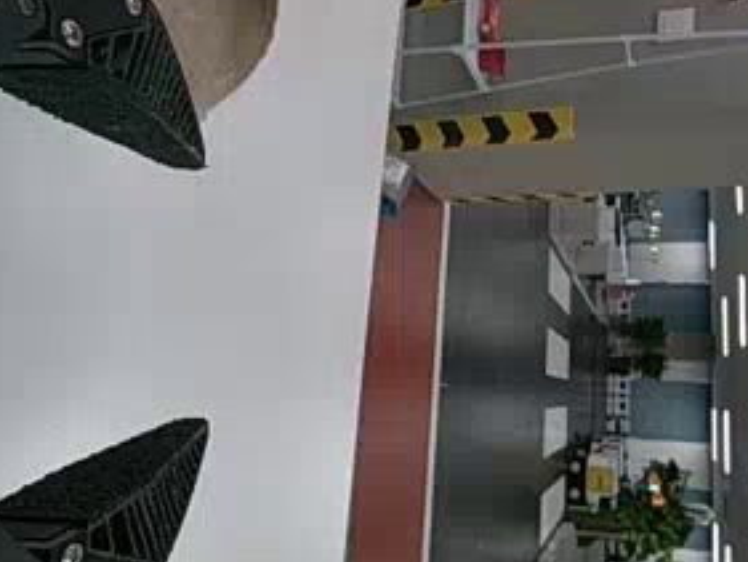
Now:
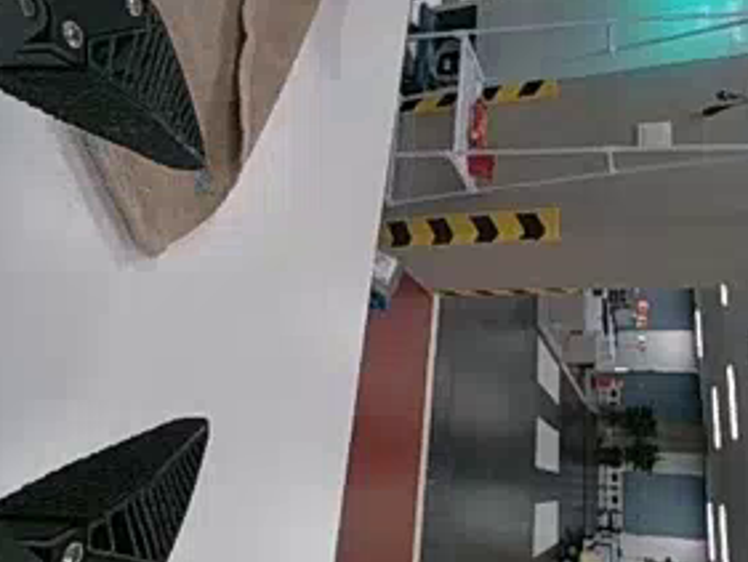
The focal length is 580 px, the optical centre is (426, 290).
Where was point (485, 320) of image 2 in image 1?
[496, 230]
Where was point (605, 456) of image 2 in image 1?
[614, 365]
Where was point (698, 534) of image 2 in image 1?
[702, 437]
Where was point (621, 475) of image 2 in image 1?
[629, 383]
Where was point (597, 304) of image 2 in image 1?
[610, 216]
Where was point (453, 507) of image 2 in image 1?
[465, 414]
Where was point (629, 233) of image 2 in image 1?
[645, 129]
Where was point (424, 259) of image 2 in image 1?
[434, 164]
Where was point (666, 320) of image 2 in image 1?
[680, 231]
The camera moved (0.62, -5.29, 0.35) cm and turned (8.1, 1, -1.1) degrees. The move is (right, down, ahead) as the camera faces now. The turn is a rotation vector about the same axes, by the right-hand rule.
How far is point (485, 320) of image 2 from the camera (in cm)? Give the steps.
Same point in image 1: (496, 230)
Lens distortion: small
With the camera's turn undone = (496, 230) rotated by (-8.1, -1, 1.1) degrees = (486, 314)
Shift in y = 314 - 320 = -6 px, too small to triangulate
Estimated depth ≈ 442.7 cm
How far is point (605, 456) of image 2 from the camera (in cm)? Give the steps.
Same point in image 1: (614, 365)
Lens distortion: small
With the camera's turn undone = (614, 365) rotated by (-8.1, -1, 1.1) degrees = (606, 453)
Shift in y = 453 - 456 = -3 px, too small to triangulate
Estimated depth ≈ 1397.3 cm
